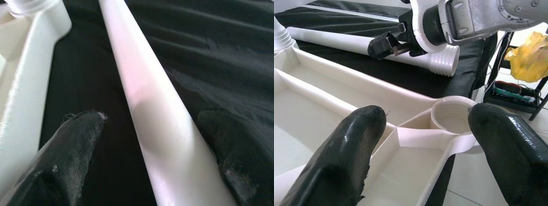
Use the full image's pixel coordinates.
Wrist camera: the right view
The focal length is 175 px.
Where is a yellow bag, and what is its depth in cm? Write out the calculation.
Position in the image: (531, 56)
Edge pixels: (526, 39), (526, 82)
Apparent size = 82 − 39 = 43 px
Actual size ≈ 19.4 cm
Distance = focal length × actual size / apparent size = 175 × 19.4 / 43 = 79.0 cm
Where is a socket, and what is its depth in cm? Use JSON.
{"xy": [453, 118], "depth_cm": 21.6}
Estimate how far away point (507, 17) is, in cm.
16.1
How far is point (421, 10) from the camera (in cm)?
19.9
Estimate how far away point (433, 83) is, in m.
0.327
